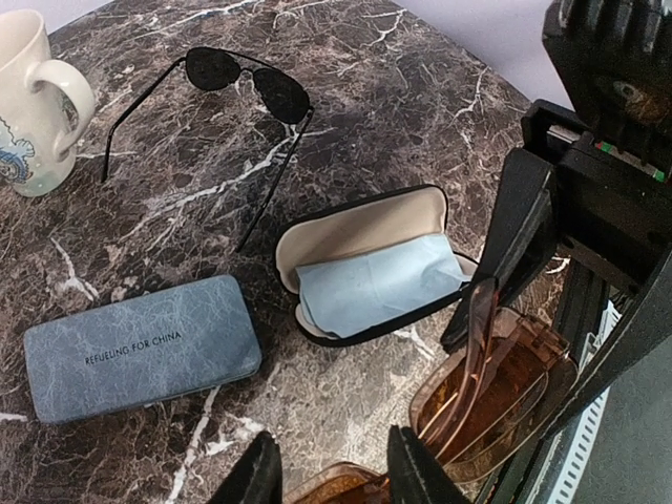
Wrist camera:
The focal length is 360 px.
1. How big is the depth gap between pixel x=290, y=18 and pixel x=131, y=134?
13.0 centimeters
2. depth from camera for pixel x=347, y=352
26.6 centimeters
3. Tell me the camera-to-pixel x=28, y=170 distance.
21.0 centimeters
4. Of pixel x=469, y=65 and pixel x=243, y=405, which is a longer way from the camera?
Pixel x=469, y=65
